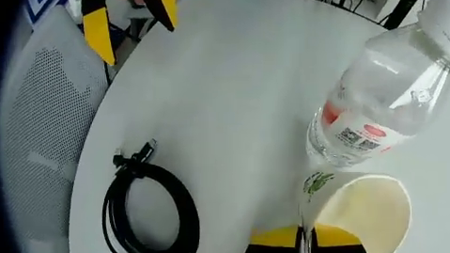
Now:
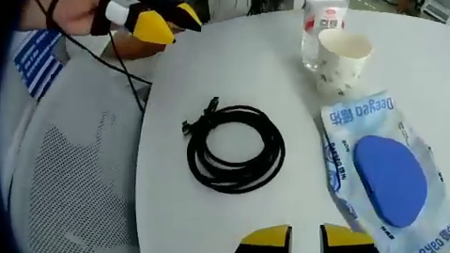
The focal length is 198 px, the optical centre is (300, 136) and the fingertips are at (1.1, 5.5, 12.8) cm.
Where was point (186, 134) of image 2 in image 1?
[115, 166]
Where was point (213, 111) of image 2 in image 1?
[143, 161]
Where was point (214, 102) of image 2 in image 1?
[147, 149]
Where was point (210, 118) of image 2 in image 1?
[136, 168]
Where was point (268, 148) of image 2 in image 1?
[174, 249]
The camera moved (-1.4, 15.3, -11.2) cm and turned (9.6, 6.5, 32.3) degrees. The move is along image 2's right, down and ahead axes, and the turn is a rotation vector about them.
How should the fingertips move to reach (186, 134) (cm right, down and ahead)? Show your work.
Match in image 1: (115, 166)
Lens distortion: too large to triangulate
Depth ≈ 21.1 cm
Right of the camera ≈ -13.7 cm
Down from the camera ≈ -0.3 cm
Offset = (right, down, depth) - fingertips = (-13.7, -0.3, 21.1) - (1.1, 5.5, 12.8) = (-14.8, -5.8, 8.3) cm
Between the fingers? no
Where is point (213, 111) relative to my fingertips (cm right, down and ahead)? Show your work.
Match in image 1: (143, 161)
Lens distortion: too large to triangulate
Depth ≈ 22.3 cm
Right of the camera ≈ -10.5 cm
Down from the camera ≈ -3.0 cm
Offset = (right, down, depth) - fingertips = (-10.5, -3.0, 22.3) - (1.1, 5.5, 12.8) = (-11.6, -8.5, 9.5) cm
Between the fingers? no
